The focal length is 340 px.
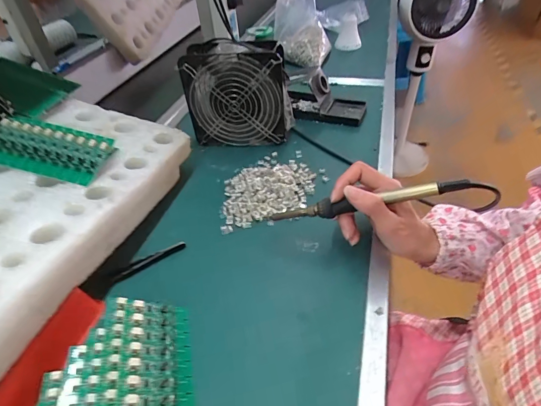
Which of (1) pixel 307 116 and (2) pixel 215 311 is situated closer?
(2) pixel 215 311

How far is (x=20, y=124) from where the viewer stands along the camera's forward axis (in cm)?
39.8

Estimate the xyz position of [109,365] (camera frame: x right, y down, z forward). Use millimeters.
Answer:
(-133, 134, 283)

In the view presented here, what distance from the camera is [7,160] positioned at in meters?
0.382

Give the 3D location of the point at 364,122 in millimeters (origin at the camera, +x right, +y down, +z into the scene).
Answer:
(161, -138, 591)

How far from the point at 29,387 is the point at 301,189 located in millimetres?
355

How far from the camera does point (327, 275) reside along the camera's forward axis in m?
0.378

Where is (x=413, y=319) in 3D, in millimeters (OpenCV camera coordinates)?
(198, 162, 474)

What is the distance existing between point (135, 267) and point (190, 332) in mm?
110

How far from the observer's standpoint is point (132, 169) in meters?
0.412

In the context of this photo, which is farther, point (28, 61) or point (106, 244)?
point (28, 61)

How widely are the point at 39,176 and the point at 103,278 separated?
0.131 metres

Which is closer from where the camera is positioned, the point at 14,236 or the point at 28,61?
the point at 14,236

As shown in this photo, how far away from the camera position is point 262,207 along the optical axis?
1.483 ft

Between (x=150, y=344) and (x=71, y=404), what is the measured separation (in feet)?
0.226

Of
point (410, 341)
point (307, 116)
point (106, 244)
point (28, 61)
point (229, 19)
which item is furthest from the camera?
point (28, 61)

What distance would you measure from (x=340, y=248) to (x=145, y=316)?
0.724ft

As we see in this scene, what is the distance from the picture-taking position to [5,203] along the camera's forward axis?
0.339 metres

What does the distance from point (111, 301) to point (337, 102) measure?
1.625 ft

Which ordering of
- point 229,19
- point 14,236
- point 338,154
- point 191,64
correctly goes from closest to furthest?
point 14,236 < point 191,64 < point 338,154 < point 229,19

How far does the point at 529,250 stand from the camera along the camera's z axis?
241mm

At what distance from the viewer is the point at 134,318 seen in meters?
0.311

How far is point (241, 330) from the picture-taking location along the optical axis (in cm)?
33.1
